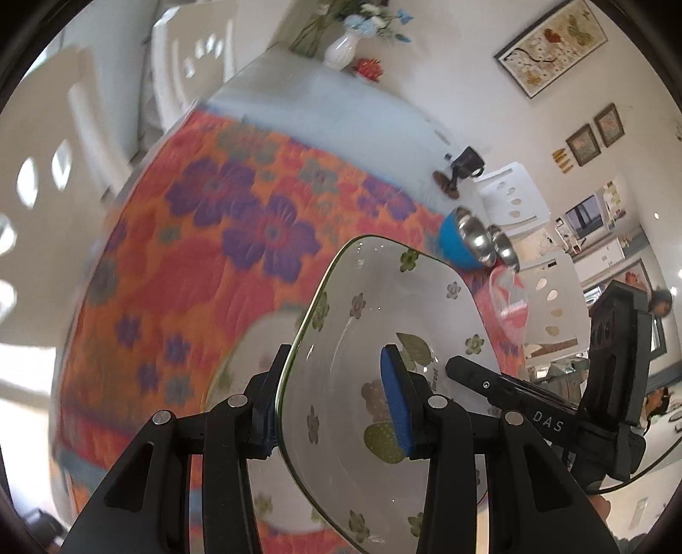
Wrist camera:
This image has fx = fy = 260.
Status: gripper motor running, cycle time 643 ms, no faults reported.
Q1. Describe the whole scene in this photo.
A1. A black gripper holds a plate above a dining table in a bright room, with another plate lying on the colourful cloth below. White chairs stand around the table, and metal bowls and a vase of flowers sit on it. Framed pictures hang on the pale wall in the background.

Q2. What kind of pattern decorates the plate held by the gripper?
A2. It has a pattern of leaves and small flowers, with a green rim.

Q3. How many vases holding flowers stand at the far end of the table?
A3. One vase.

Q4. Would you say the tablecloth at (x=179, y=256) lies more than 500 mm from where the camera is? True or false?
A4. false

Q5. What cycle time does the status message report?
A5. The reported cycle time is 643 ms.

